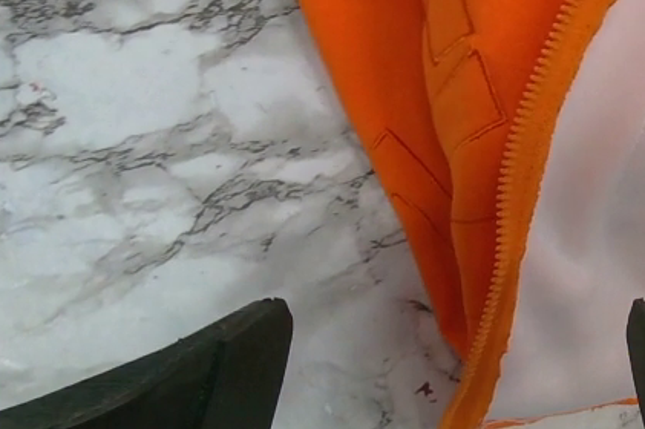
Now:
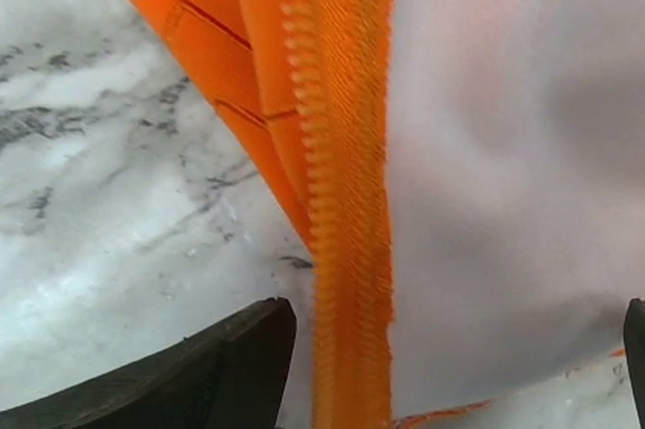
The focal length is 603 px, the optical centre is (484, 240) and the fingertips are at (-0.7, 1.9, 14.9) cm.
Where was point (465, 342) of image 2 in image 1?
[539, 374]
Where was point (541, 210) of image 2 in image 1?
[599, 296]
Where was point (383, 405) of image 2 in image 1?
[484, 407]
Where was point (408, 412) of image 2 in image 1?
[492, 417]
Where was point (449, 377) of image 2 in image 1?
[525, 396]
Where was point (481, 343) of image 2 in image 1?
[548, 376]
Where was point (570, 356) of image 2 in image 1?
[598, 395]
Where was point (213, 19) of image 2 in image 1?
[402, 142]
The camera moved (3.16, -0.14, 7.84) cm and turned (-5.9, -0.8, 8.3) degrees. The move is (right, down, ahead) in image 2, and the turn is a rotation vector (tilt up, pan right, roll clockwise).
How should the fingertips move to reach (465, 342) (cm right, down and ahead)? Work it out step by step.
In image 1: (539, 374)
Lens distortion: small
Corrected for the turn = (539, 374) rotated by (5.9, 0.8, -8.3) degrees = (561, 301)
Parallax in x = 561 − 465 = 96 px
Pixels from centre = 561 − 484 = 77 px
Depth = (focal length × move right − pixels from centre × move ahead) ÷ parallax = (603 × 3.16 − 77 × 7.84) ÷ 96 = (1905.48 − 603.68) ÷ 96 = 1301.8 ÷ 96 = 13.6 cm
Right of the camera = (x − centre x) × depth ÷ focal length = (465 − 484) × 13.6 ÷ 603 = -0.4 cm
Down from the camera = (y − centre y) × depth ÷ focal length = (342 − 240) × 13.6 ÷ 603 = 2.3 cm
Offset = (right, down, depth) − fingertips = (-0.4, 2.3, 13.6) − (-0.7, 1.9, 14.9) = (0.3, 0.4, -1.3) cm
Would closing now pinch that exact spot? yes
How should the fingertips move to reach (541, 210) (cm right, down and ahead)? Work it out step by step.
In image 1: (599, 296)
Lens distortion: small
Corrected for the turn = (599, 296) rotated by (5.9, 0.8, -8.3) degrees = (610, 216)
Parallax in x = 610 − 541 = 69 px
Pixels from centre = 610 − 484 = 126 px
Depth = (focal length × move right − pixels from centre × move ahead) ÷ parallax = (603 × 3.16 − 126 × 7.84) ÷ 69 = (1905.48 − 987.84) ÷ 69 = 917.64 ÷ 69 = 13.3 cm
Right of the camera = (x − centre x) × depth ÷ focal length = (541 − 484) × 13.3 ÷ 603 = 1.3 cm
Down from the camera = (y − centre y) × depth ÷ focal length = (210 − 240) × 13.3 ÷ 603 = -0.7 cm
Offset = (right, down, depth) − fingertips = (1.3, -0.7, 13.3) − (-0.7, 1.9, 14.9) = (2.0, -2.6, -1.6) cm
Would closing now pinch that exact spot? no
